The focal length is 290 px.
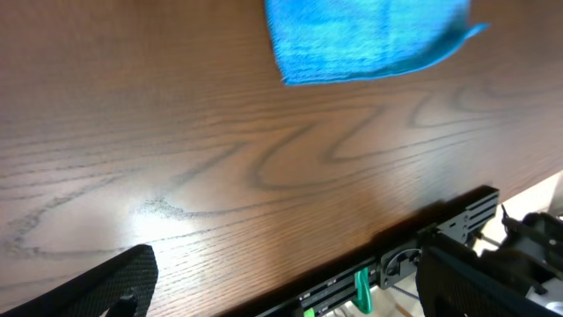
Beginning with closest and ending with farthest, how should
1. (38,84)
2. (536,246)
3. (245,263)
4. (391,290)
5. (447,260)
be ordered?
(447,260)
(38,84)
(245,263)
(536,246)
(391,290)

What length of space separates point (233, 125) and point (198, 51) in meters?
0.074

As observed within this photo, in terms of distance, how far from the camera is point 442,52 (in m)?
0.352

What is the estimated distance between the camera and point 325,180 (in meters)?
0.355

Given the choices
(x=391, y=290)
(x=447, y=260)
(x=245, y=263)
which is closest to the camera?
(x=447, y=260)

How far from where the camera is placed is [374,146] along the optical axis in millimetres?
377

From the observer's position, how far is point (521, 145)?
0.560m

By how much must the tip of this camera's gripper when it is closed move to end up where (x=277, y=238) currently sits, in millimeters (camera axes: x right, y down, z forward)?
(-7, 62, 251)

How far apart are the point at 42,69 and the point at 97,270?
206 millimetres

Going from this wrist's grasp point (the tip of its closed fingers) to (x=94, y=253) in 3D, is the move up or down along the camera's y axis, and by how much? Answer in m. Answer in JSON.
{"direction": "down", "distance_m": 0.051}

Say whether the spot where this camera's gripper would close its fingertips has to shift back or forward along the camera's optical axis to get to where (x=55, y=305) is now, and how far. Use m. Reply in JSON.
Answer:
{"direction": "back", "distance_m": 0.037}

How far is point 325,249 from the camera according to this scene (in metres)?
0.389

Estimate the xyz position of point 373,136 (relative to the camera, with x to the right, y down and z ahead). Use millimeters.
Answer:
(116, -30, 371)

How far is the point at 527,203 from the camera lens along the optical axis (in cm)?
65.2

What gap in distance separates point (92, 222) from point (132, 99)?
11.4cm

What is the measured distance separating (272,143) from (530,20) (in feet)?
1.600

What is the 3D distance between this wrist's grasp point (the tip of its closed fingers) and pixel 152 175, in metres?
0.205

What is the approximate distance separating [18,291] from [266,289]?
242mm

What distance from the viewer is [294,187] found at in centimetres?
33.7

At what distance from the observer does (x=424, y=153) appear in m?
0.429

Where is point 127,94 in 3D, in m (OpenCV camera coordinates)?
(-0.130, -0.053, 0.234)

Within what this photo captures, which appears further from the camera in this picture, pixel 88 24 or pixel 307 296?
pixel 307 296

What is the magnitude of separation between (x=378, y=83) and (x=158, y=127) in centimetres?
25.7

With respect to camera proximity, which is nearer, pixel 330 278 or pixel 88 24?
pixel 88 24

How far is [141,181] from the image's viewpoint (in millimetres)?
258

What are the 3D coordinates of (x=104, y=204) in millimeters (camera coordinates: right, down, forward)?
(-158, 40, 249)
